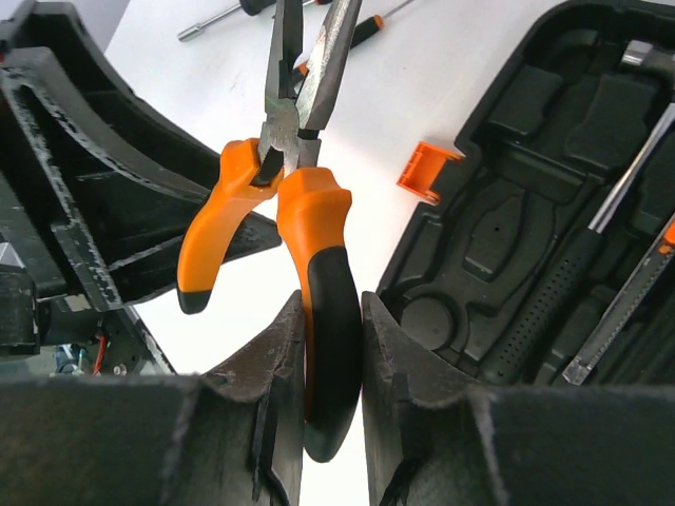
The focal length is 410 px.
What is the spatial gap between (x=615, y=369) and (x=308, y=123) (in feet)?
0.669

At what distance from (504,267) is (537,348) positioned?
0.169 ft

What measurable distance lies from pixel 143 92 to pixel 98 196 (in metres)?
0.397

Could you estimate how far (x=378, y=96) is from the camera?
328 mm

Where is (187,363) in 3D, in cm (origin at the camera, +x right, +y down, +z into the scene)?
(-15.2, 10.9, 40.5)

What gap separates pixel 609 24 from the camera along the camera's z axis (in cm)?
23.1

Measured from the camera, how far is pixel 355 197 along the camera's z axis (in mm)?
329

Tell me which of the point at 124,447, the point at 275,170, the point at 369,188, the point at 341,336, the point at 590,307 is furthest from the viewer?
the point at 369,188

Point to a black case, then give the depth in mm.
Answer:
[506, 242], 251 mm

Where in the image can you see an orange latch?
(427,172)

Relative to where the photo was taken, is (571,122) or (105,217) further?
(571,122)

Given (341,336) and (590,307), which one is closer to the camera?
(341,336)

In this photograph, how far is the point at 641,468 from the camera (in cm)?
3.1

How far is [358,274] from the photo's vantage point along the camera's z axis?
32.2cm

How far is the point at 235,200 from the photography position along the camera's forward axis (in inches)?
5.65

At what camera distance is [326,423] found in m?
0.109

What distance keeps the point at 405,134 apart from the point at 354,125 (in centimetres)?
4.6

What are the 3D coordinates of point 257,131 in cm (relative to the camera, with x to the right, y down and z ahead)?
(-7.8, -11.4, 38.7)

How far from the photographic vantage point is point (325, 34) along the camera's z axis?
4.49 inches
